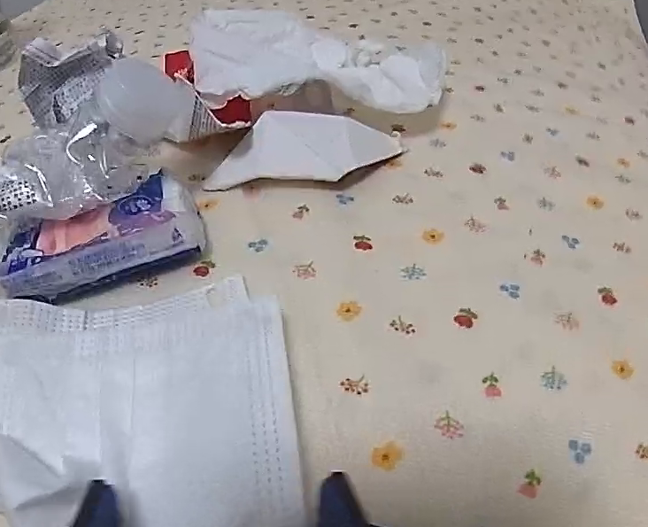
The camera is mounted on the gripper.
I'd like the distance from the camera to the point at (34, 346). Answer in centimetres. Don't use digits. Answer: fifteen centimetres
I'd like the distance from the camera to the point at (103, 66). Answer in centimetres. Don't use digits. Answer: twenty-five centimetres
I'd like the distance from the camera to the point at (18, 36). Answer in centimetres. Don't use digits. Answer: forty-nine centimetres
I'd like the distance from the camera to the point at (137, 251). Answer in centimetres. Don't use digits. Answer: seventeen centimetres
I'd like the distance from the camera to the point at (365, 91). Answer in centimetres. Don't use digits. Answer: twenty-three centimetres
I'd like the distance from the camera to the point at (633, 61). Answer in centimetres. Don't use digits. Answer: thirty-five centimetres
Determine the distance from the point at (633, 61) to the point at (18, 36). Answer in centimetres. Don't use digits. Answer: fifty-nine centimetres
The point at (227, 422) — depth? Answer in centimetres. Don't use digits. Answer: fourteen centimetres
